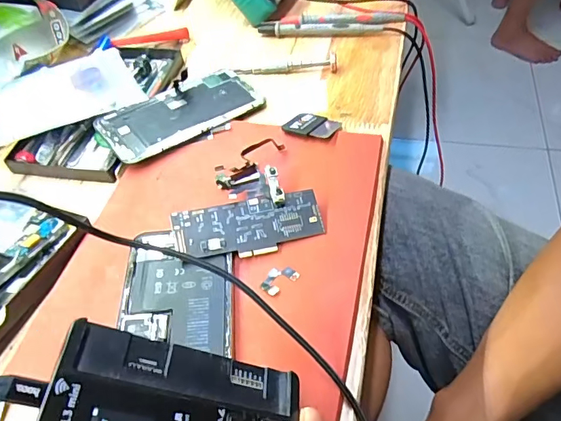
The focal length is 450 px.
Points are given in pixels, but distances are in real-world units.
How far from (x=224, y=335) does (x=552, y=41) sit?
192.5 cm

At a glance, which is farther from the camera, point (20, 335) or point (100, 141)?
point (100, 141)

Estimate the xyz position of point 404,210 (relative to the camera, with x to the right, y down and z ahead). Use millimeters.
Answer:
(106, 0, 384)

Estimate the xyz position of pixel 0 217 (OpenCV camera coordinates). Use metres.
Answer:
(-0.204, 0.005, 0.329)

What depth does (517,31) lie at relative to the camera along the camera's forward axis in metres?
1.640

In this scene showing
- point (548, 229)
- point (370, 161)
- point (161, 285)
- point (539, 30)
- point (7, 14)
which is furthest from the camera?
point (539, 30)

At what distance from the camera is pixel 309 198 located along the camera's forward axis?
31.4 cm

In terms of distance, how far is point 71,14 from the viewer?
478 millimetres

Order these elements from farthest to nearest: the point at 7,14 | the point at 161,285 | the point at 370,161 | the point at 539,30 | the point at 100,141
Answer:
the point at 539,30 > the point at 7,14 > the point at 100,141 > the point at 370,161 > the point at 161,285

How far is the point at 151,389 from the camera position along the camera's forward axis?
0.586ft

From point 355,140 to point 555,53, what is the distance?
1.717 metres

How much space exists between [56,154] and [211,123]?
13.1 centimetres

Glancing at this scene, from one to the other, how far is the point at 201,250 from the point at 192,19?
1.205 feet

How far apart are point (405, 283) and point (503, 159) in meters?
1.173

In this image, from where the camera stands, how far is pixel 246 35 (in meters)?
0.503

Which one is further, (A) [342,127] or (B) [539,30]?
(B) [539,30]

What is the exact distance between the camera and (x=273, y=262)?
0.294 meters

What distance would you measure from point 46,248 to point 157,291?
10.0 cm

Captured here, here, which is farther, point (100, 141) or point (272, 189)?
point (100, 141)

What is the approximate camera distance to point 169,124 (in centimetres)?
38.7

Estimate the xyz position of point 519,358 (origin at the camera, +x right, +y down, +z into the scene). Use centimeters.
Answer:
(17.6, 10.9, 32.8)

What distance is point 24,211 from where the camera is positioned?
0.332 metres

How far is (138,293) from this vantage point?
0.923ft
